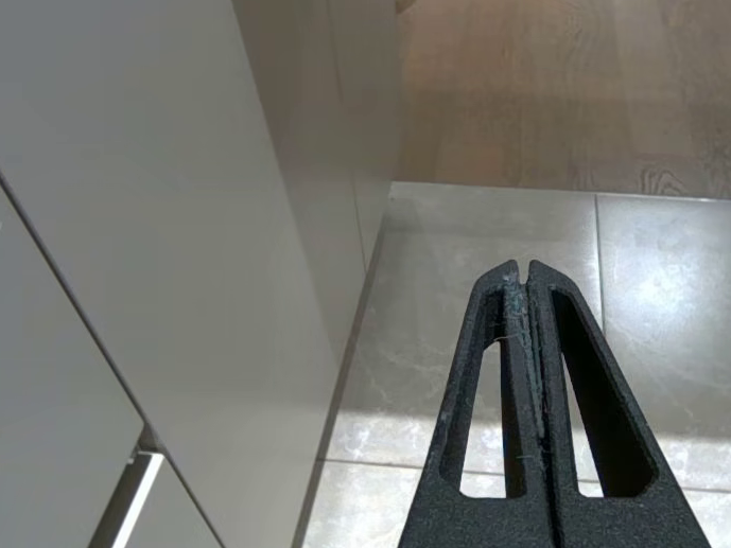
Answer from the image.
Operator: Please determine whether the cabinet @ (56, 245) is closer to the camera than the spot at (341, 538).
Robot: Yes.
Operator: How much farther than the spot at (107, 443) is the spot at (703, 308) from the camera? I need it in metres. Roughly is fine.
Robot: 0.66
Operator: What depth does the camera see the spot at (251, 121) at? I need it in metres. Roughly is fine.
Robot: 0.56
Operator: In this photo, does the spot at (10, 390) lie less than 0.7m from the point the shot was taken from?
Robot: Yes.
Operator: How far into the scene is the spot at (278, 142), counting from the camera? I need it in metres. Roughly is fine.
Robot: 0.62
